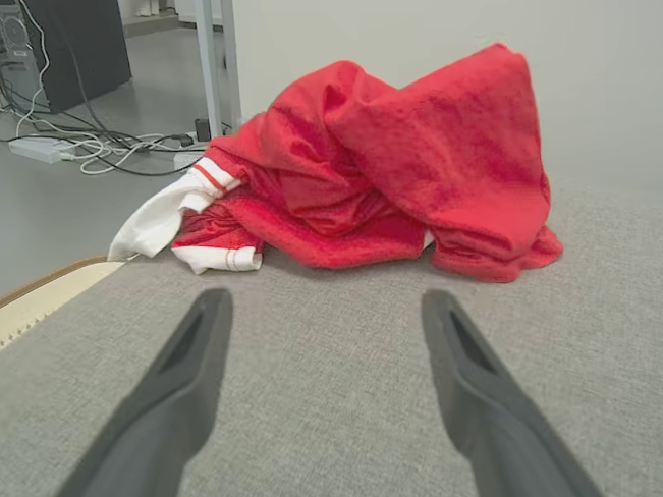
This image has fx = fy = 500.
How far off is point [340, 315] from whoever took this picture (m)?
Approximately 0.284 metres.
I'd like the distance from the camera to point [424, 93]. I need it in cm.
Approximately 26.8 centimetres.
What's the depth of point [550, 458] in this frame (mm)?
Approximately 68 millimetres.
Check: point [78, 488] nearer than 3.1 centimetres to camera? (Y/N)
N.
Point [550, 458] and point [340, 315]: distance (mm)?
Approximately 217 millimetres.
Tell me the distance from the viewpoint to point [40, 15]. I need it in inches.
Approximately 72.7 inches.
